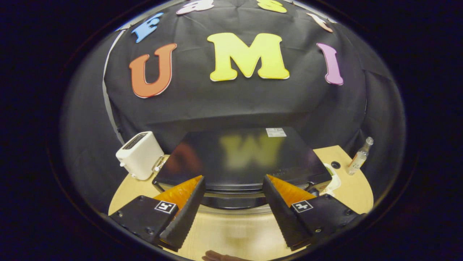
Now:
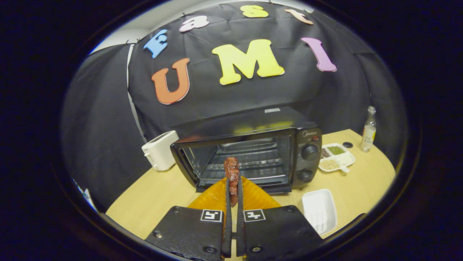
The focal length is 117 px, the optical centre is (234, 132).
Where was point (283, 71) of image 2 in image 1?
[287, 76]
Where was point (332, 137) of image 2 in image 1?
[321, 154]
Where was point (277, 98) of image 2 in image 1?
[275, 106]
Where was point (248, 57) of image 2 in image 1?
[251, 52]
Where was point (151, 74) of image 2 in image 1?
[129, 60]
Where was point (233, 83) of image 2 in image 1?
[226, 81]
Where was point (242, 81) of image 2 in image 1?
[238, 79]
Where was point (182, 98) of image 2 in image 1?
[161, 92]
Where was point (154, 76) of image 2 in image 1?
[132, 63]
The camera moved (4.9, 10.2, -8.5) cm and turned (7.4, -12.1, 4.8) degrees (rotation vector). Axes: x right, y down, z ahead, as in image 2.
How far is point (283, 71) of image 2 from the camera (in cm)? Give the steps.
In image 1: (287, 76)
Lens distortion: too large to triangulate
Depth by eye: about 48.0 cm
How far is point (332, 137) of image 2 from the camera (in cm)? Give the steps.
In image 1: (321, 154)
Lens distortion: too large to triangulate
Depth by eye: about 39.5 cm
